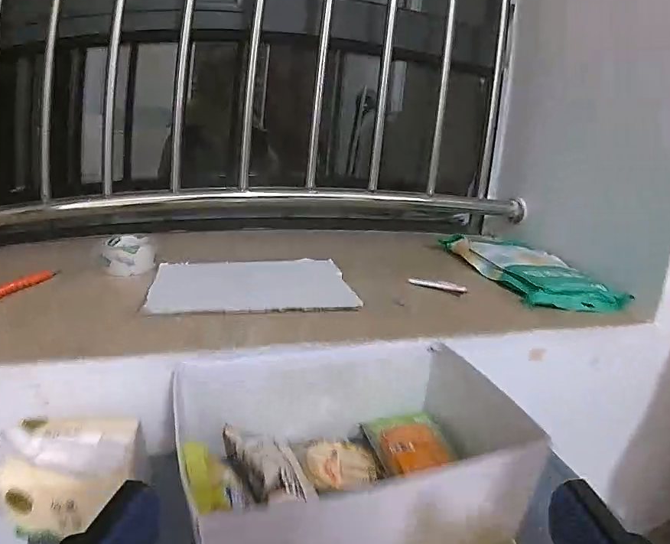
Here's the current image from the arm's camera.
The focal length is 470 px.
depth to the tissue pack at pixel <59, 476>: 30.4 centimeters
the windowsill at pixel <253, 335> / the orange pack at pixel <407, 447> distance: 19.7 centimeters
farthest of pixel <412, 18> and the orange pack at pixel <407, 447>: pixel <412, 18>
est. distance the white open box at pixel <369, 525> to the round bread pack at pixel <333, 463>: 15.2 centimeters
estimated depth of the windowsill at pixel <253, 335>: 49.0 centimeters
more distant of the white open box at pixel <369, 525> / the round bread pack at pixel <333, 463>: the round bread pack
